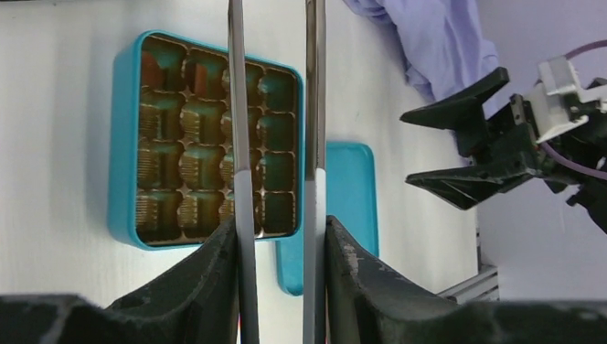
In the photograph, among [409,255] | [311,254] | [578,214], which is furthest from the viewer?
[578,214]

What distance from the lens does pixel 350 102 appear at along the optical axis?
57.1 cm

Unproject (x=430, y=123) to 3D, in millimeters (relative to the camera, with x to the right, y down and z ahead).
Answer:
(155, -59, 491)

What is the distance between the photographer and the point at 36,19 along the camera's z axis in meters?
0.308

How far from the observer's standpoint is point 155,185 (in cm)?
34.3

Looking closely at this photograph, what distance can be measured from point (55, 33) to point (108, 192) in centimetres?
14.0

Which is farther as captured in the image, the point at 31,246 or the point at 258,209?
the point at 258,209

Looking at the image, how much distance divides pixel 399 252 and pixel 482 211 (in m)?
0.377

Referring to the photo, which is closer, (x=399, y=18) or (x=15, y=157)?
(x=15, y=157)

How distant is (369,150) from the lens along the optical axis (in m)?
0.588

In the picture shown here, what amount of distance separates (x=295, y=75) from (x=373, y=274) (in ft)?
1.193

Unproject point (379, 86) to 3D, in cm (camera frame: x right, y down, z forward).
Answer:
(11.8, -13.3, 62.1)

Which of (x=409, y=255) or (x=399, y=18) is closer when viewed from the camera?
(x=399, y=18)

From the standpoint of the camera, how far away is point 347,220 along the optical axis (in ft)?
1.823

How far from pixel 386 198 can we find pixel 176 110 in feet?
1.216

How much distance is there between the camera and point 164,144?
35.3 cm

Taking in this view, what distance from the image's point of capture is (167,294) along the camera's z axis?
75 mm

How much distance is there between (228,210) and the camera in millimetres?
381

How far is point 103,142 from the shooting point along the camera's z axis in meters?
0.342

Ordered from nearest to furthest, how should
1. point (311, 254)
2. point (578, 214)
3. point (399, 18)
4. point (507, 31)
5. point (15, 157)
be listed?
point (311, 254), point (15, 157), point (399, 18), point (578, 214), point (507, 31)

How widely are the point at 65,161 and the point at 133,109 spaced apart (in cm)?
7.8

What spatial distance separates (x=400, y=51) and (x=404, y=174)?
0.669 feet

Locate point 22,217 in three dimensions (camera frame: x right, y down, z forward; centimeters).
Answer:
(-22.0, 3.5, 29.8)
